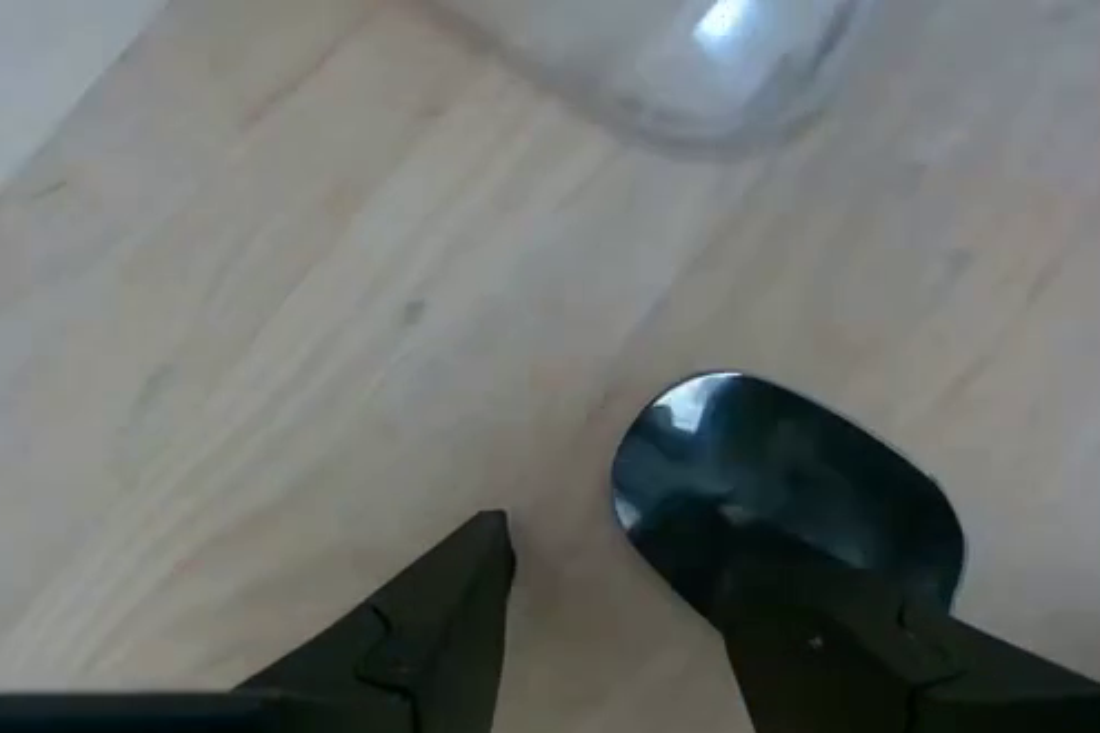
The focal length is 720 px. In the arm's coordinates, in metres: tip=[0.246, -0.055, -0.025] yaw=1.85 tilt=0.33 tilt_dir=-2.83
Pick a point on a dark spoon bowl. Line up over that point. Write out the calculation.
Dark spoon bowl: pixel (783, 494)
Spot straight below the gripper: (600, 532)
Offset right in the image ~ 0.022 m
Offset up in the image ~ 0.008 m
Image right, in the arm's axes = (cos(yaw), sin(yaw)) = (cos(1.85), sin(1.85)) = (-0.276, 0.961)
Image up, in the arm's axes = (-sin(yaw), cos(yaw)) = (-0.961, -0.276)
Move = offset right * image right + offset up * image up = 0.022 * (-0.276, 0.961) + 0.008 * (-0.961, -0.276) = (-0.014, 0.019) m
New position = tip + move = (0.246, -0.055) + (-0.014, 0.019) = (0.232, -0.036) m
Length of the move = sqrt((-0.014)**2 + 0.019**2) = 0.024 m
Lined up before moving (within 0.02 m)? 0.024 >= 0.02, so no
